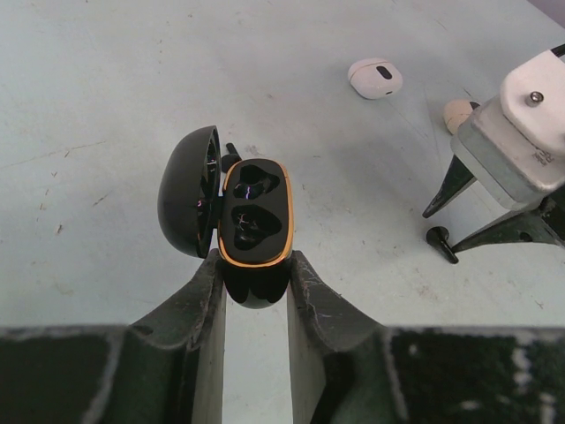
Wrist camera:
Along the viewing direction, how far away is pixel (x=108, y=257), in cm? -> 23.2cm.
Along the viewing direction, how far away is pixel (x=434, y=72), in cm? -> 44.5cm.
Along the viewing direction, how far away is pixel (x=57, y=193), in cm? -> 24.6cm.
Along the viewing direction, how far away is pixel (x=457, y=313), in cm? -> 27.5cm.
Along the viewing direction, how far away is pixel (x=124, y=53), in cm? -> 33.6cm.
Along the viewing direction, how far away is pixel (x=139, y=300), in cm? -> 22.3cm.
